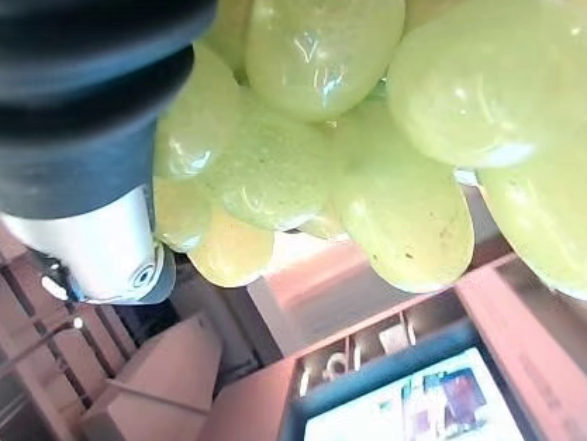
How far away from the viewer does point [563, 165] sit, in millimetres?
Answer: ~65 millimetres.
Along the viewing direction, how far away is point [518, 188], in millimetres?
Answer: ~68 millimetres.
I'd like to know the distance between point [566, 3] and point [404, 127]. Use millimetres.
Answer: ~28 millimetres.
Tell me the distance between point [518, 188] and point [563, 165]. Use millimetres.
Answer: ~7 millimetres.
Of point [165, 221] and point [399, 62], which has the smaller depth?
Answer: Point [399, 62].
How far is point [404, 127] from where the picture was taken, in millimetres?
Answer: ~70 millimetres.
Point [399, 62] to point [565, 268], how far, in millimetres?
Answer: ~43 millimetres.
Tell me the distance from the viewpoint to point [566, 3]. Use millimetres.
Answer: ~57 millimetres.
